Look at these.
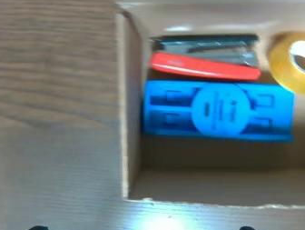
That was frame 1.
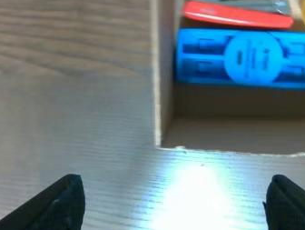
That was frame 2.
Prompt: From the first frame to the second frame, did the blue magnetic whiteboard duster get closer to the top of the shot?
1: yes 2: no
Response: 1

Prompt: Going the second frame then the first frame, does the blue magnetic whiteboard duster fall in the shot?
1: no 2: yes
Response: 2

